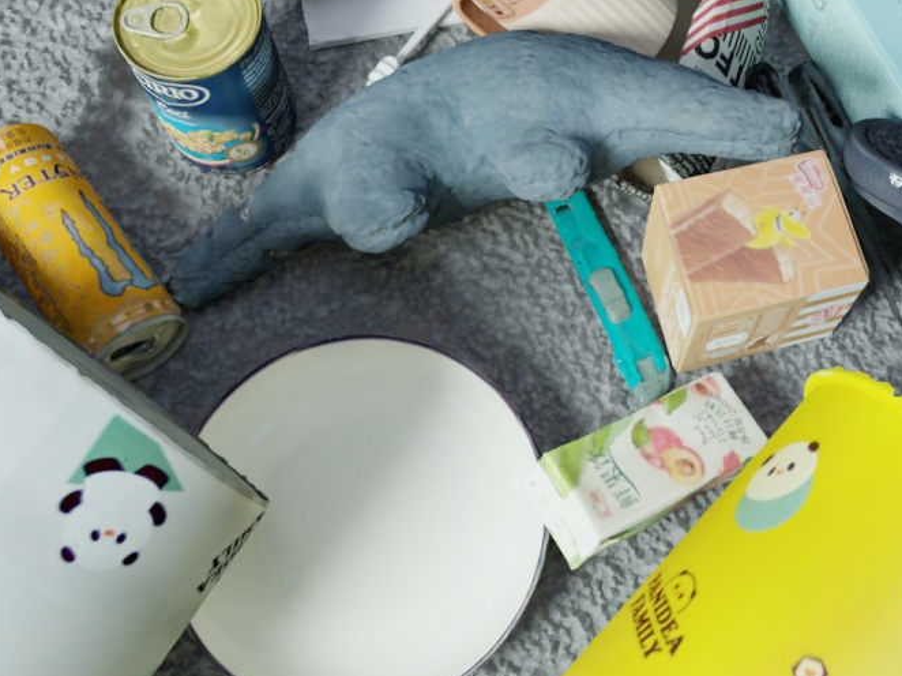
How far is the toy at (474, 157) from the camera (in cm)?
67.1
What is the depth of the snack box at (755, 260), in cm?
67.3
